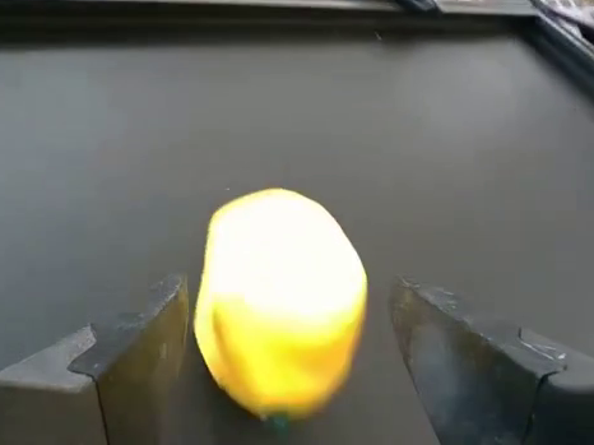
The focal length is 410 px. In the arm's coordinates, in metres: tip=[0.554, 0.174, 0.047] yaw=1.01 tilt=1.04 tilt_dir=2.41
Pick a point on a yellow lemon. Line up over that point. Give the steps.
Yellow lemon: pixel (282, 292)
Where the gripper would land: (291, 291)
Error right in the image ~ -0.004 m
Error up in the image ~ -0.001 m
Image right, in the arm's axes = (cos(yaw), sin(yaw)) = (cos(1.01), sin(1.01)) = (0.532, 0.847)
Image up, in the arm's axes = (-sin(yaw), cos(yaw)) = (-0.847, 0.532)
Move = error right * image right + error up * image up = -0.004 * (0.532, 0.847) + (-0.001) * (-0.847, 0.532) = (-0.001, -0.004) m
Goal = tip + move = (0.554, 0.174) + (-0.001, -0.004) = (0.553, 0.170) m
Length of the move = sqrt((-0.001)**2 + (-0.004)**2) = 0.004 m
Already lined up (within 0.02 m)? 0.004 < 0.02, so yes
